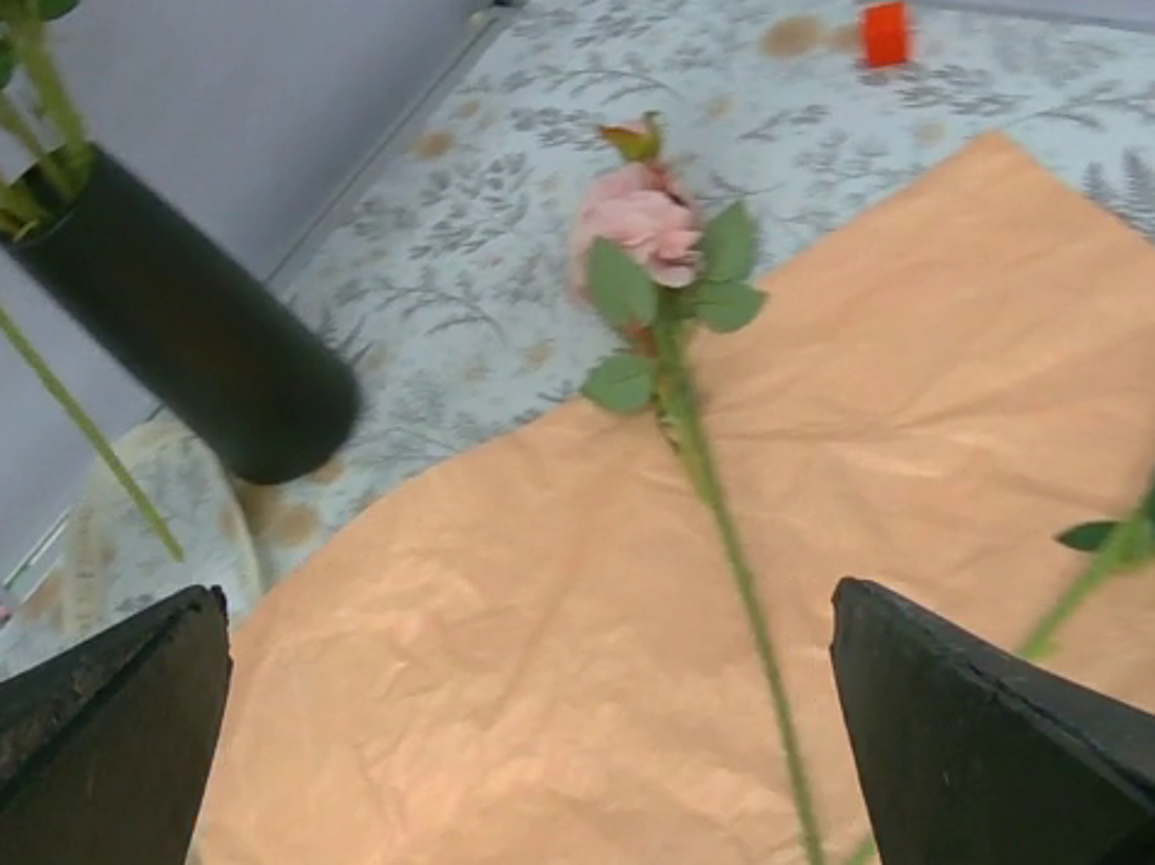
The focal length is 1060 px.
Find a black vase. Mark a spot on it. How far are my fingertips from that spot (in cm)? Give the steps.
Where the fingertips would meet: at (528, 608), depth ≈ 14.9 cm
Black vase: at (162, 296), depth ≈ 52.9 cm
Forward = object depth - fingertip depth = 52.9 - 14.9 = 38.0 cm
Right of the fingertips ≈ -18.6 cm
Down from the fingertips ≈ -11.0 cm
Total distance = √(forward² + right² + down²) = √(38.0² + (-18.6)² + (-11.0)²) = 43.7 cm
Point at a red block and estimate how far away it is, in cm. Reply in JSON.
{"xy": [885, 32], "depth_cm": 60.6}
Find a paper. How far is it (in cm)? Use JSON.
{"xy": [505, 861], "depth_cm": 46.6}
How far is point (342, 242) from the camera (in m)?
0.750
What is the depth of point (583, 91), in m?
0.728
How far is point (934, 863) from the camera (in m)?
0.111
